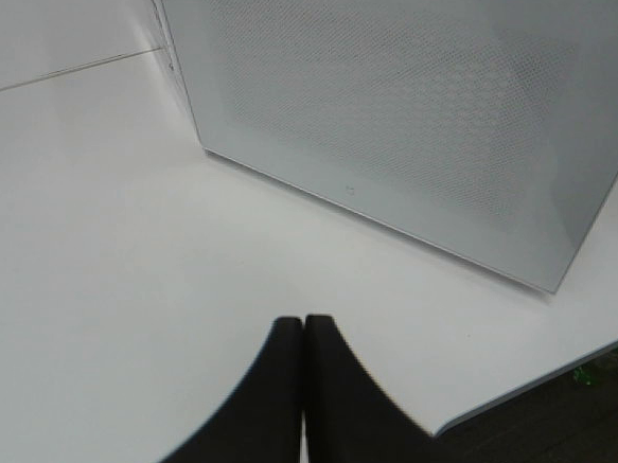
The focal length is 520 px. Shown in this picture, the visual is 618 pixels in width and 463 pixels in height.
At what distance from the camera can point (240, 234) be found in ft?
1.52

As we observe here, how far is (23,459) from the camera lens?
1.153 feet

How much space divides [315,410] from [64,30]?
0.77 m

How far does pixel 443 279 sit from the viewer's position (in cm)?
42.2

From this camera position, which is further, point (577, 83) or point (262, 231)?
point (262, 231)

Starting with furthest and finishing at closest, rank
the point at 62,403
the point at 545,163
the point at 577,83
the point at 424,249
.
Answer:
the point at 424,249 > the point at 62,403 > the point at 545,163 > the point at 577,83

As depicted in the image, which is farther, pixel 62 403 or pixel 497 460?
pixel 497 460

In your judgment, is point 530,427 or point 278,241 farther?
point 530,427

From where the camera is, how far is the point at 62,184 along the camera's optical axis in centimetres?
51.8

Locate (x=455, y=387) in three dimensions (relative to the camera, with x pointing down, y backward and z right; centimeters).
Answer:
(10.7, -36.7, 10.1)

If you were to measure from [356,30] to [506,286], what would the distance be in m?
0.23

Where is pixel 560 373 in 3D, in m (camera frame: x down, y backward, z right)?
(0.099, -0.375, 0.176)

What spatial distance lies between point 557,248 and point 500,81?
0.11 m

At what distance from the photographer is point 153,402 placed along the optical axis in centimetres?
37.1

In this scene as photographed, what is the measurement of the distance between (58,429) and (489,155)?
1.100 ft

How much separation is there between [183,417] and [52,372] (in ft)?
0.36

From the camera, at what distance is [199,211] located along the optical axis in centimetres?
48.6

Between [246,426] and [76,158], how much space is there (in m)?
0.53

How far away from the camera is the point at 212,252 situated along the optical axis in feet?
1.49

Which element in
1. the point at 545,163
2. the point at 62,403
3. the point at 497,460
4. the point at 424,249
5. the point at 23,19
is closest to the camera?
the point at 545,163

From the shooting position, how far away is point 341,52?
1.090ft

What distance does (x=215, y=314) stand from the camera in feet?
1.36

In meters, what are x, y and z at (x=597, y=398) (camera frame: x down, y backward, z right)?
(0.354, -1.137, 0.610)
